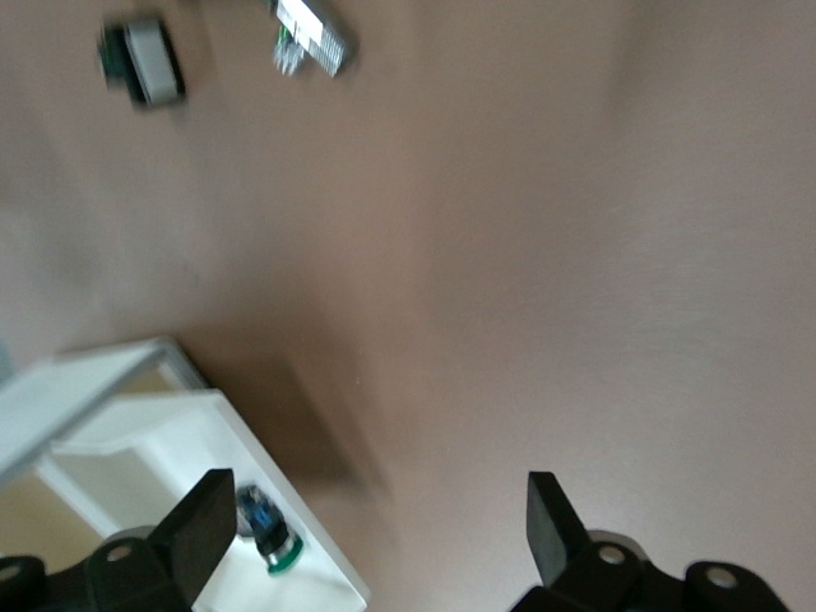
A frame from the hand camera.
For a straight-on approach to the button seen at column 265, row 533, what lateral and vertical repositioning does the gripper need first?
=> left 11.7 cm, down 15.3 cm
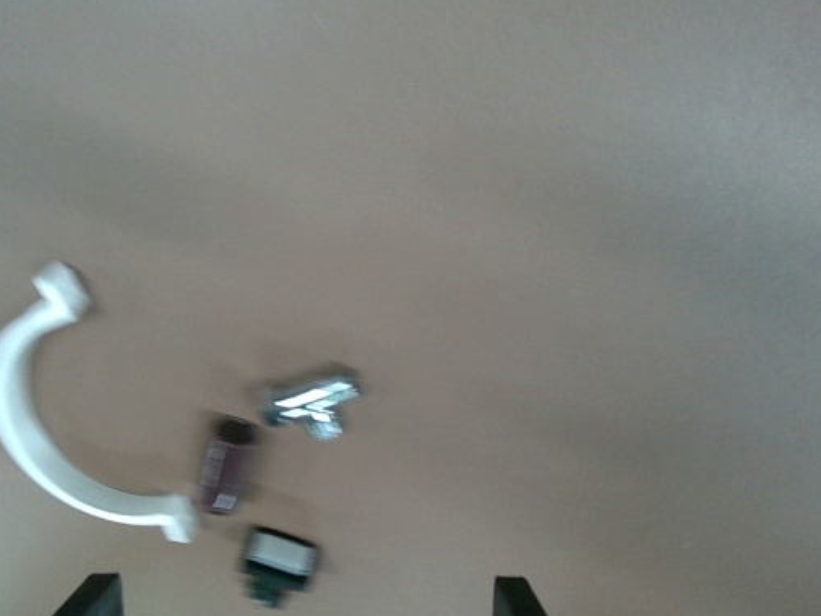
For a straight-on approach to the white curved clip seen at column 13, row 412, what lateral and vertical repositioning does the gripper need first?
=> left 21.2 cm, up 1.4 cm
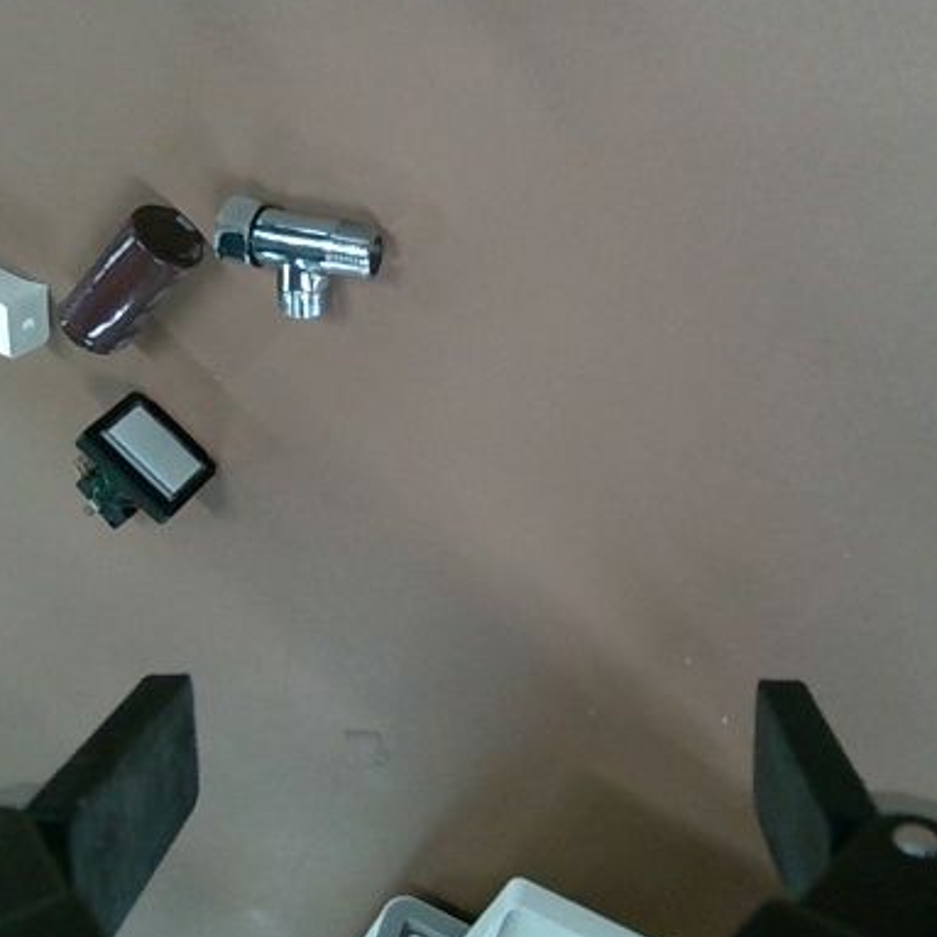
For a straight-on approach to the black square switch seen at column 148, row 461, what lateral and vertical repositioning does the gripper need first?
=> left 15.1 cm, up 0.5 cm
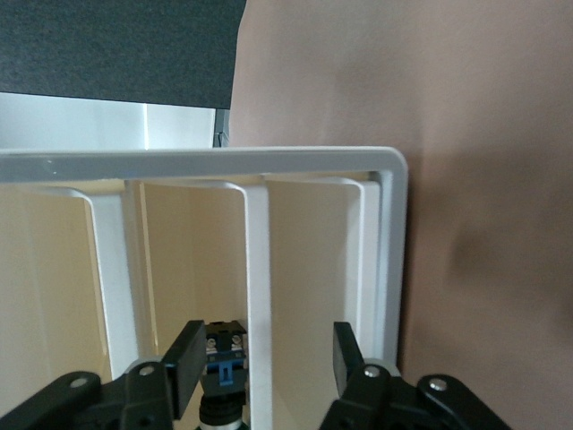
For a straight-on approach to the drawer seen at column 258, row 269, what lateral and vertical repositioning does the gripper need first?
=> left 0.6 cm, up 3.5 cm
